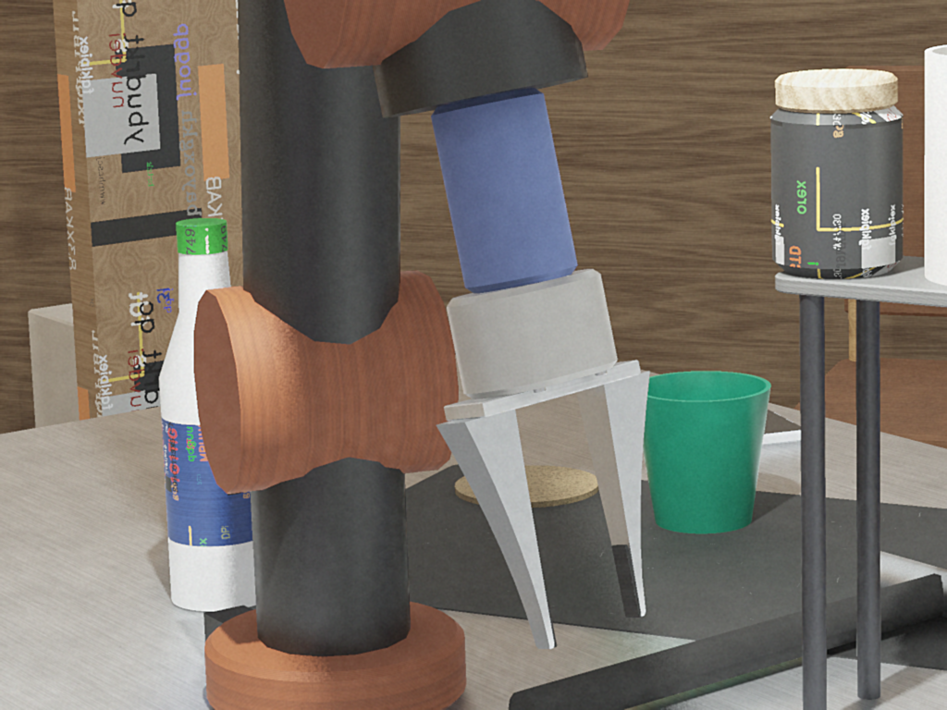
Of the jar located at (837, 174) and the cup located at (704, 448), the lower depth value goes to the jar.
